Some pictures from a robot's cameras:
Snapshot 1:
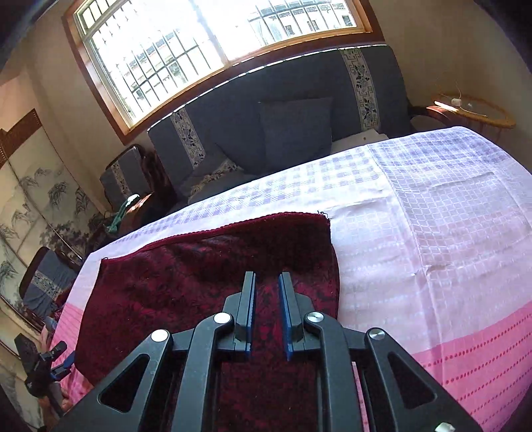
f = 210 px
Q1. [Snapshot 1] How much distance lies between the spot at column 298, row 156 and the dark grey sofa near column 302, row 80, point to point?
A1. Best guess: 41.1 cm.

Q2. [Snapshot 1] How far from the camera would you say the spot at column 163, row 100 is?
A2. About 124.2 cm.

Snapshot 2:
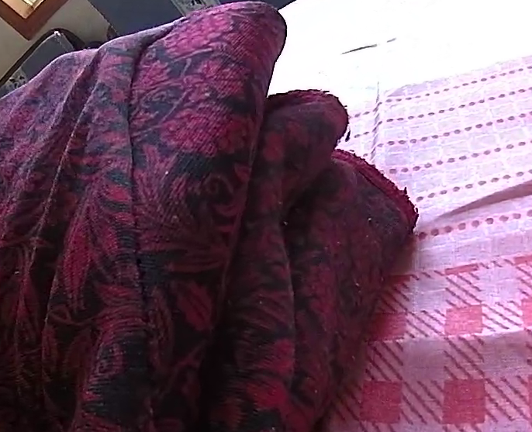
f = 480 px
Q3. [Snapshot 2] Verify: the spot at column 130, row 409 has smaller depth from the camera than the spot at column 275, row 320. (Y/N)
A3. Y

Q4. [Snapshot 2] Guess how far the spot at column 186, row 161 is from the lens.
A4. The depth is 9.9 cm.

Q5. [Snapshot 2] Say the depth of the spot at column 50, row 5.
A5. Somewhere near 150.6 cm.

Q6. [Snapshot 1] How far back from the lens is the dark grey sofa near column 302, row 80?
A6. It's 83.1 cm away.

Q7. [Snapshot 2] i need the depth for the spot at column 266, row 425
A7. Somewhere near 9.2 cm.

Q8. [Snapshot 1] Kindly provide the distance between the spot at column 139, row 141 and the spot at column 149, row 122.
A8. Straight line: 19.6 cm.

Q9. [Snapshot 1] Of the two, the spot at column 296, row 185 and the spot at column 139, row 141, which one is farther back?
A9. My answer is the spot at column 139, row 141.

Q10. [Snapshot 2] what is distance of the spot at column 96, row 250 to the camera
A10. About 9.3 cm.

